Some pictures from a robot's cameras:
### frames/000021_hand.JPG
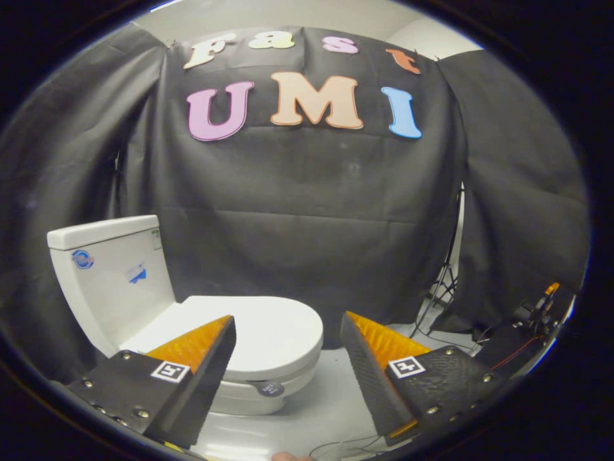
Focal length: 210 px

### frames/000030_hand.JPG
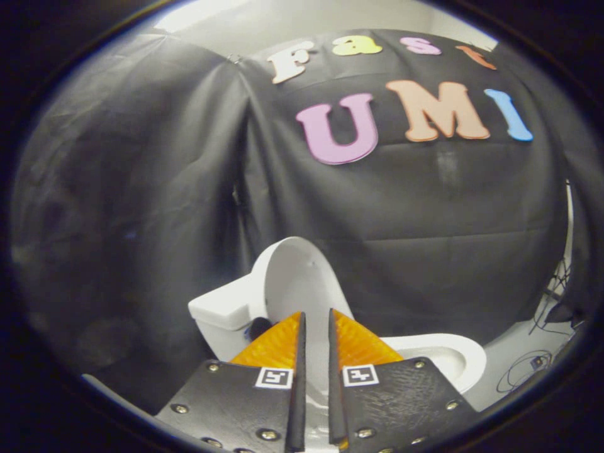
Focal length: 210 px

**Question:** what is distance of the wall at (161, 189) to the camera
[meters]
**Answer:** 0.484

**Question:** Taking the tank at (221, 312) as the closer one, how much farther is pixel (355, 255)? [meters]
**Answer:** 0.479

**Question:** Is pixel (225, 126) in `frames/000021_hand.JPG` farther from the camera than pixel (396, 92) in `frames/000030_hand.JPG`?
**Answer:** yes

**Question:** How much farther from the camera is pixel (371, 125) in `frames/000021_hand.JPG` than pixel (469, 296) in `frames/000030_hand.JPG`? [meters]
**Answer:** 0.171

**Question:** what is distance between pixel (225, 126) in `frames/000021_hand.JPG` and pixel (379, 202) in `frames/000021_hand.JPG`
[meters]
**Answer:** 0.692

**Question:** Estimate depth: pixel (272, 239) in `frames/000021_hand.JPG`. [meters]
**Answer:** 0.757

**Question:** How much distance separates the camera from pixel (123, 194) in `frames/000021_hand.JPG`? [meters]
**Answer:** 0.604

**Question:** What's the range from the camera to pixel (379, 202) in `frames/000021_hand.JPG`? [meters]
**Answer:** 0.744

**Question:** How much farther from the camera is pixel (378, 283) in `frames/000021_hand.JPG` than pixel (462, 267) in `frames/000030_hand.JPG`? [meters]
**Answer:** 0.255

